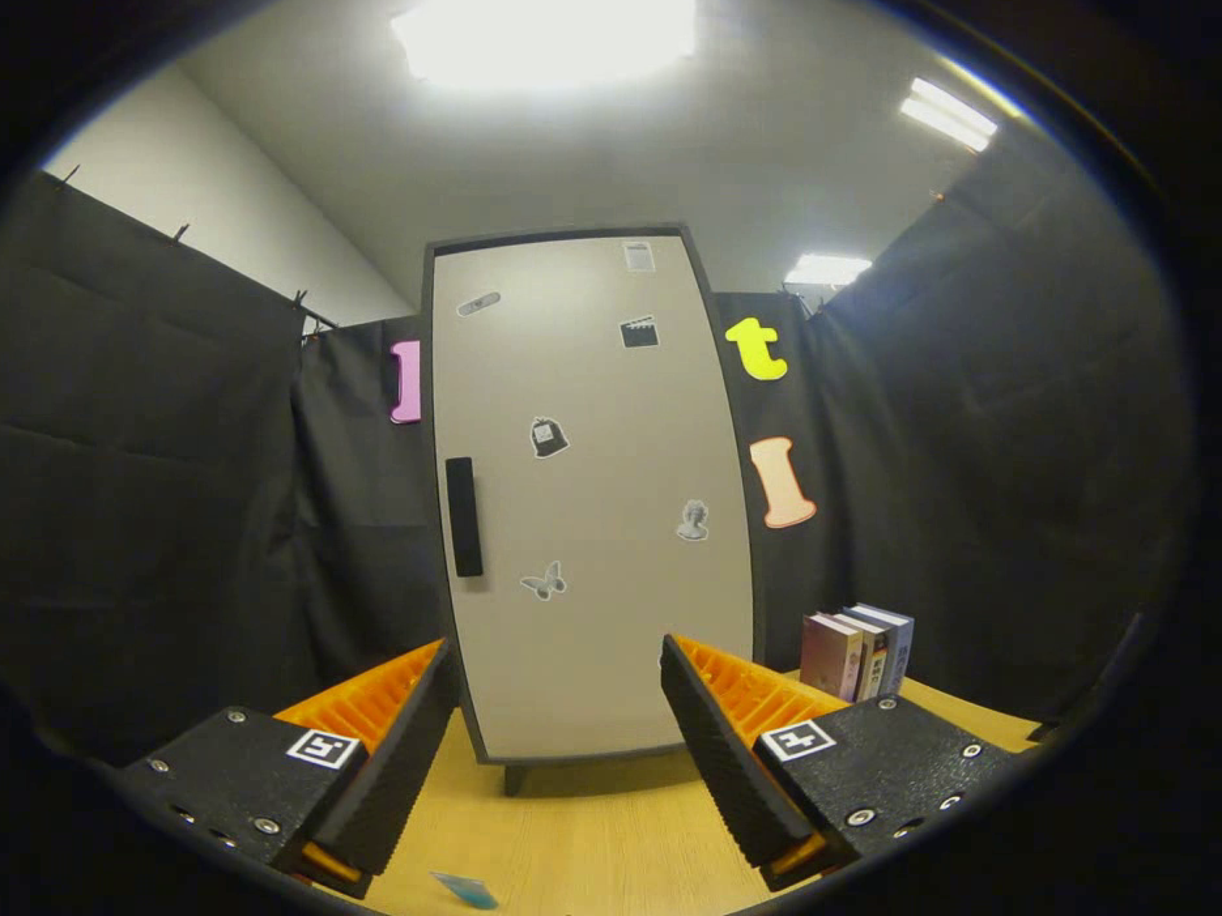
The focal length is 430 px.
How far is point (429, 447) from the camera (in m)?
0.485
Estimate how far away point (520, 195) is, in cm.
210.5
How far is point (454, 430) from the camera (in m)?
0.487
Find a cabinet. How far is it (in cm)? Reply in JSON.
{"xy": [586, 498], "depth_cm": 47.5}
